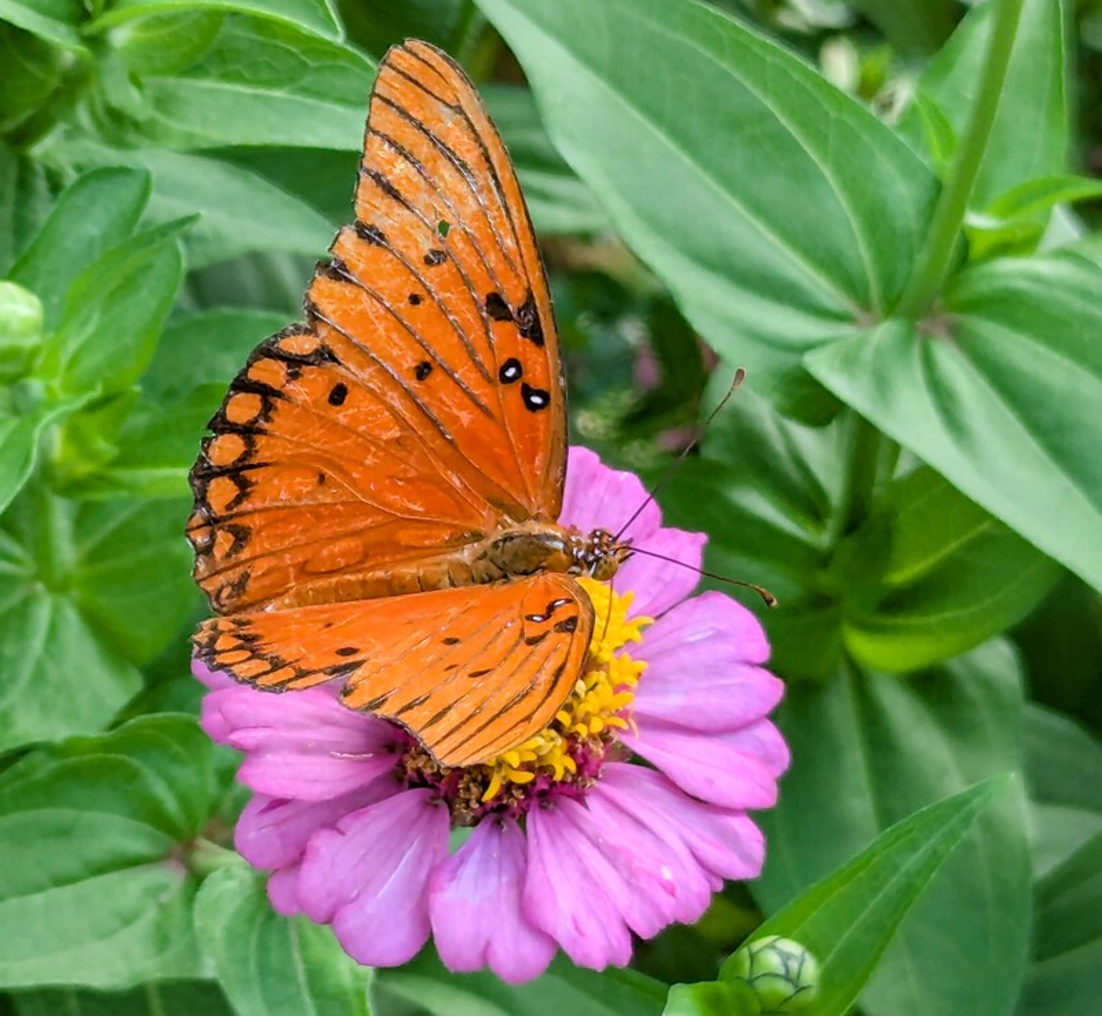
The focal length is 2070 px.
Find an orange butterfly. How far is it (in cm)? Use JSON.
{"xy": [408, 454], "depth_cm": 20.2}
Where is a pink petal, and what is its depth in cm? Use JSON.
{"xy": [299, 741], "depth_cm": 18.8}
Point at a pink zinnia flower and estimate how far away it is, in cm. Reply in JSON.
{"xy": [542, 799], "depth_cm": 19.4}
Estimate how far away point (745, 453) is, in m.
0.25
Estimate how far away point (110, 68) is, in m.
0.22
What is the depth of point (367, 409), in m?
0.20
